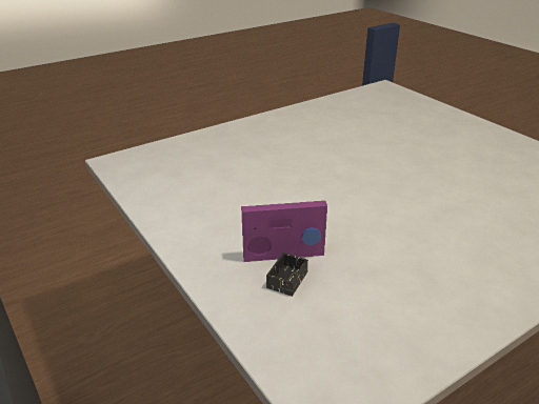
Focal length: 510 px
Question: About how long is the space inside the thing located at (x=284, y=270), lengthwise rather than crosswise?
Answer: Around 7.0 cm

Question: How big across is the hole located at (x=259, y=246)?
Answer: Around 5.0 cm

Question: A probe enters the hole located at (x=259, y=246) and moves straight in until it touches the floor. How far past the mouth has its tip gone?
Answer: Around 0.8 cm

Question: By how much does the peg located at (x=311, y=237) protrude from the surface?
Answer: Around 0.7 cm

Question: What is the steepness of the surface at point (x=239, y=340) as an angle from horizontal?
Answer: Around 0°

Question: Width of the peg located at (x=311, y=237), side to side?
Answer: Around 4.0 cm

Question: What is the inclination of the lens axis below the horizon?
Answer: Around 33°

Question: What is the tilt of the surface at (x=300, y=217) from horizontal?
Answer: Around 90°

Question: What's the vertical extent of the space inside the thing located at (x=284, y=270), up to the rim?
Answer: Around 2.9 cm

